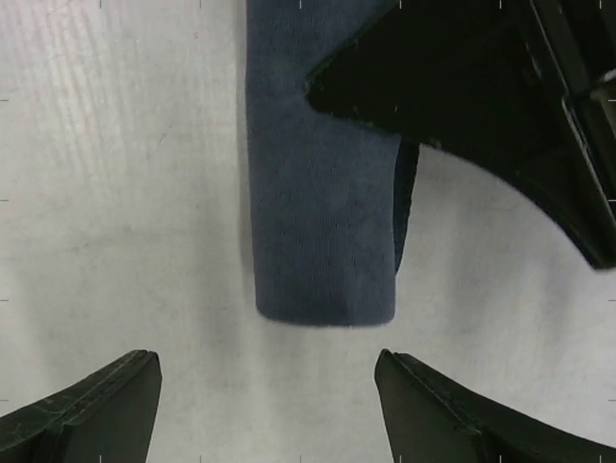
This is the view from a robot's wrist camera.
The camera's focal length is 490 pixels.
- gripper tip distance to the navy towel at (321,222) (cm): 7
